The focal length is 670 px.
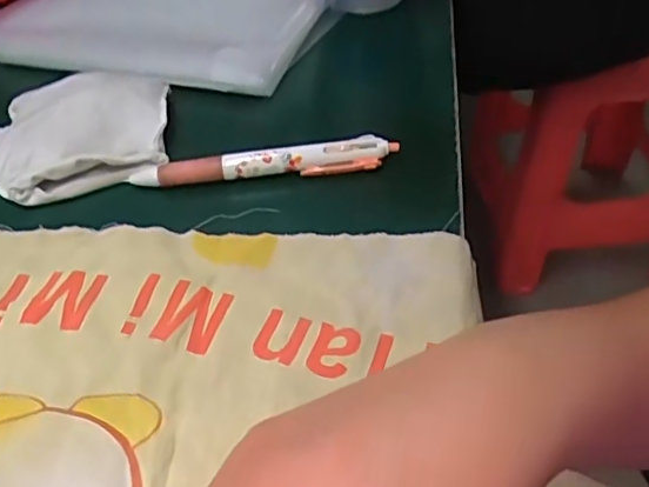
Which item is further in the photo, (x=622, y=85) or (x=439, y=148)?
(x=622, y=85)

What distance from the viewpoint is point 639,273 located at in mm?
1314

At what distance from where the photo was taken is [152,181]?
35.6 cm

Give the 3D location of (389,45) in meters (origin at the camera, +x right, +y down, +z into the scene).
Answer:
(0.049, -0.148, 0.498)

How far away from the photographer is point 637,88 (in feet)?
3.327

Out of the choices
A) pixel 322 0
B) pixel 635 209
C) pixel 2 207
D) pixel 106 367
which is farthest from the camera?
pixel 635 209

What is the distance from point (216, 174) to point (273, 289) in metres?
0.088

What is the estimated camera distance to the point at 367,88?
1.655 feet

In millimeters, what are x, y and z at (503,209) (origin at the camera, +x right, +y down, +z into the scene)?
(308, -58, 1151)

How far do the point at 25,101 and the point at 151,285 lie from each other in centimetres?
17.6

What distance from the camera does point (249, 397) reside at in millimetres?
263

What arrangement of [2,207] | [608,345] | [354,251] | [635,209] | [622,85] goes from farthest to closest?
1. [635,209]
2. [622,85]
3. [2,207]
4. [354,251]
5. [608,345]

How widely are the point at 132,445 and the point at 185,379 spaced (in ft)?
0.112

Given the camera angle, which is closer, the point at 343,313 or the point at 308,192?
the point at 343,313

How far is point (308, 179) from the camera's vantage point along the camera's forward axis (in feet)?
1.167

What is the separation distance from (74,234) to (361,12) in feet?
0.905

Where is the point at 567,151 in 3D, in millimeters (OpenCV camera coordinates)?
(391, -149, 1080)

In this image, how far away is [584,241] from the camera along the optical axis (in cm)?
120.8

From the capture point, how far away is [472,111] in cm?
98.4

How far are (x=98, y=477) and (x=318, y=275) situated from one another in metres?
0.124

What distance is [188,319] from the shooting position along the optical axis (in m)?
0.291

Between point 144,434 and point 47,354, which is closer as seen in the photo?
point 144,434

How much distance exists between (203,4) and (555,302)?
106.7cm
